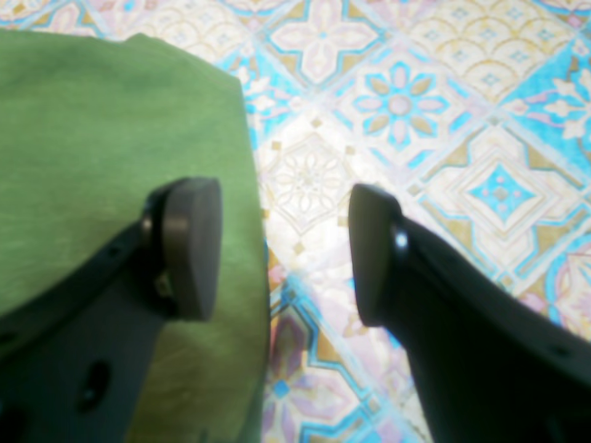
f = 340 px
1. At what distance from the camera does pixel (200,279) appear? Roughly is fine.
Maybe 9 cm.
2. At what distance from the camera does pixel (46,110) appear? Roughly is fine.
Maybe 21 cm.
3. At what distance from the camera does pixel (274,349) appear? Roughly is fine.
Maybe 20 cm.
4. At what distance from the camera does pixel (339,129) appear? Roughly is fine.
Maybe 24 cm.
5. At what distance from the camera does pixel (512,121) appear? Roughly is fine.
Maybe 23 cm.
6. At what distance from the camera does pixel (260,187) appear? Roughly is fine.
Maybe 24 cm.
